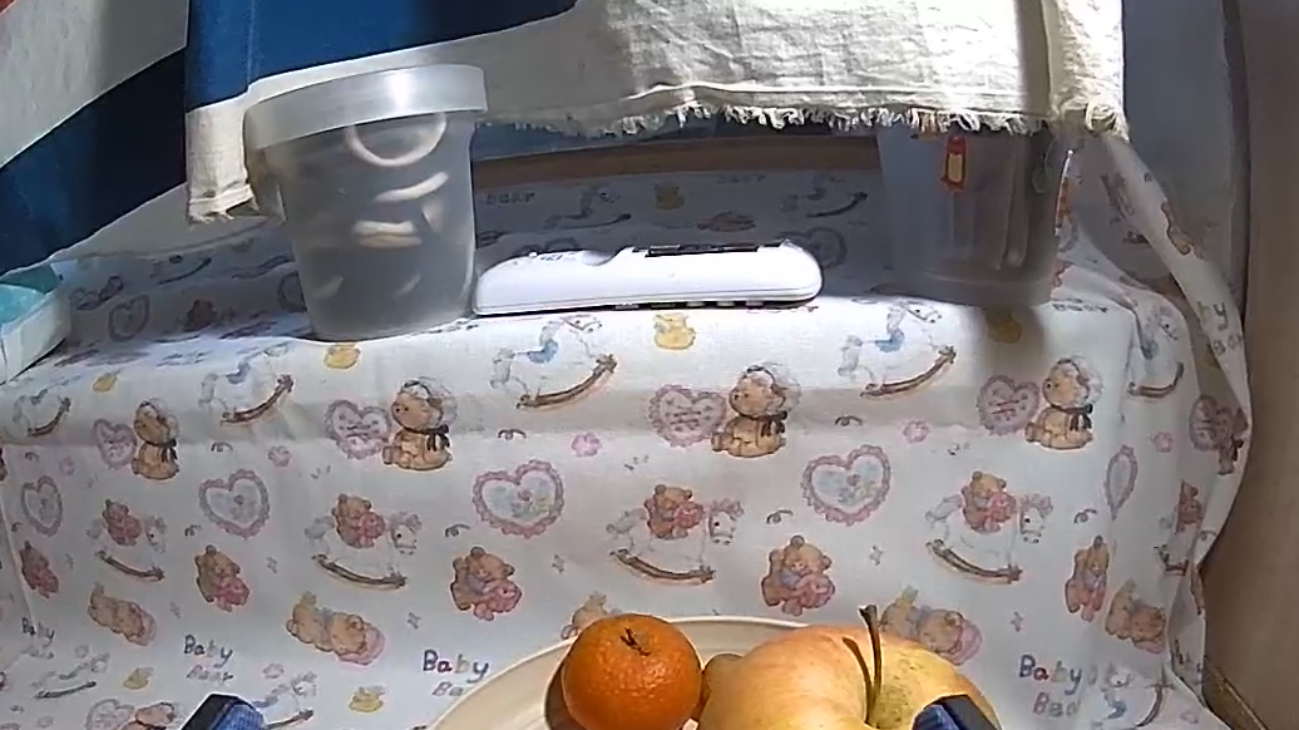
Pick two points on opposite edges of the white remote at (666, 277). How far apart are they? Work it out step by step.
True size ≈ 14.0 cm
Opposite edges: (477, 285), (821, 272)
Size in pixels = √((821 - 477)² + (285 - 272)²) = 344 px
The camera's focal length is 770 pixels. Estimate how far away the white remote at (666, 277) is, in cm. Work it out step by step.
Distance from the camera = focal length × true size / size in pixels = 770 × 14.0 / 344 = 31.3 cm
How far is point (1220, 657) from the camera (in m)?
0.258
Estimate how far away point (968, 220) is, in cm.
26.5
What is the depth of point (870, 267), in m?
0.335
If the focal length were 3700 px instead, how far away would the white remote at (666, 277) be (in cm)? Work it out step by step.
Distance from the camera = focal length × true size / size in pixels = 3700 × 14.0 / 344 = 150.6 cm
